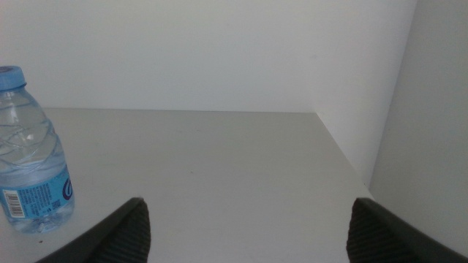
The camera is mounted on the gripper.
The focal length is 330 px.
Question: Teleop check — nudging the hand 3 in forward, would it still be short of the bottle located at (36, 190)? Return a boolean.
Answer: True

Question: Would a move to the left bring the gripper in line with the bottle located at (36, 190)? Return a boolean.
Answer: True

